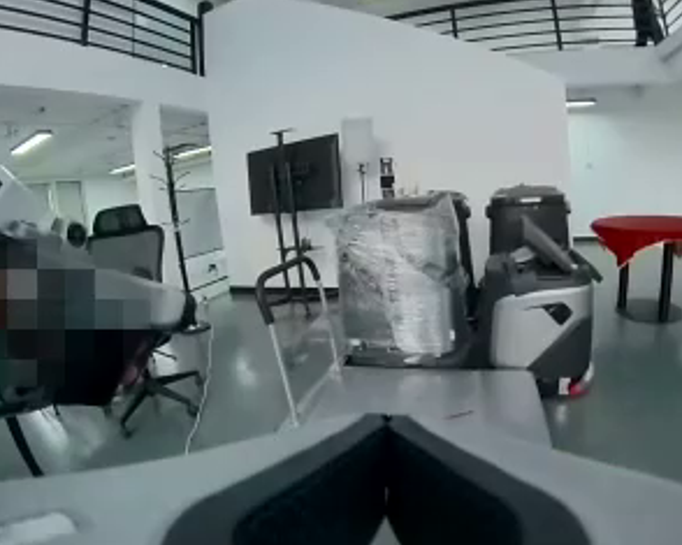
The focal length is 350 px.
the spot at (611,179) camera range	449.9 cm
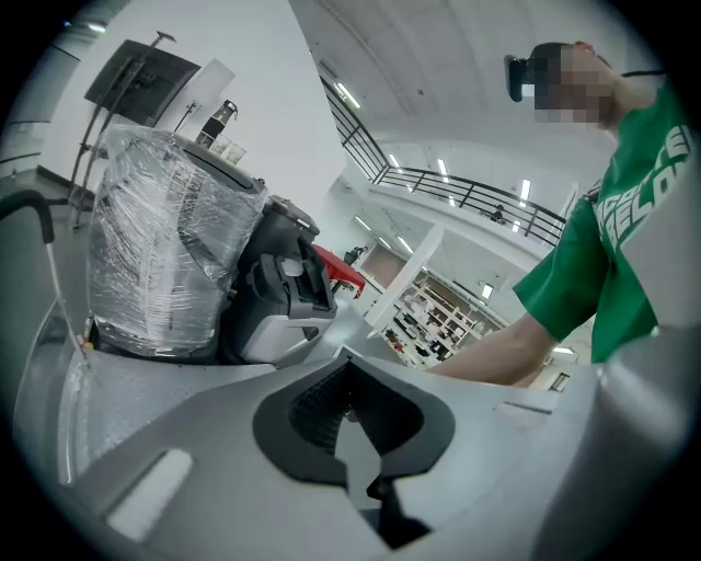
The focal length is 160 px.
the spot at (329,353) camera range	173.6 cm
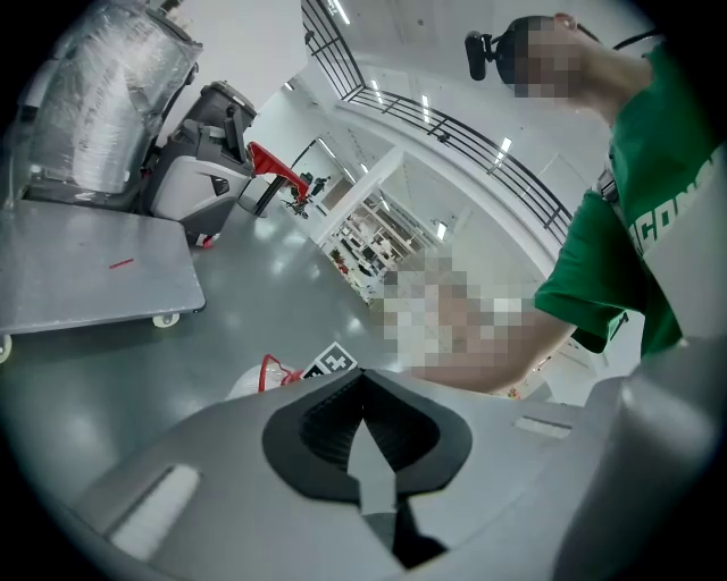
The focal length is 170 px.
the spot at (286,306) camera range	137.1 cm
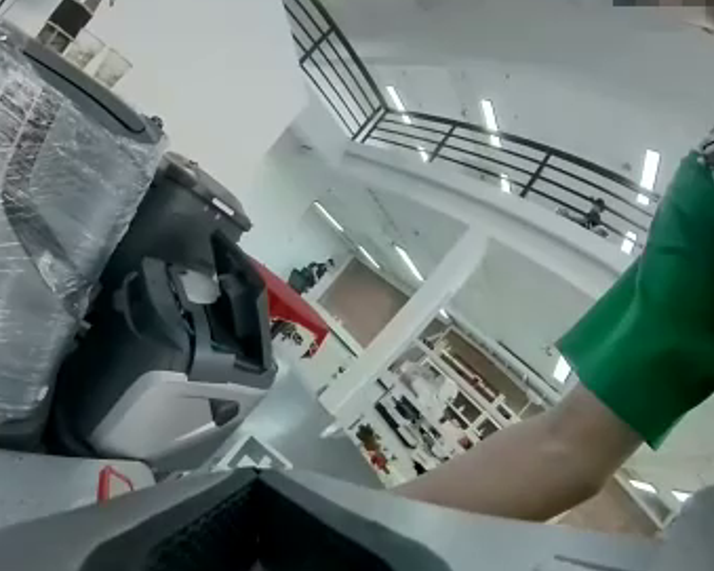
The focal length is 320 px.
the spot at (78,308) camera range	56.2 cm
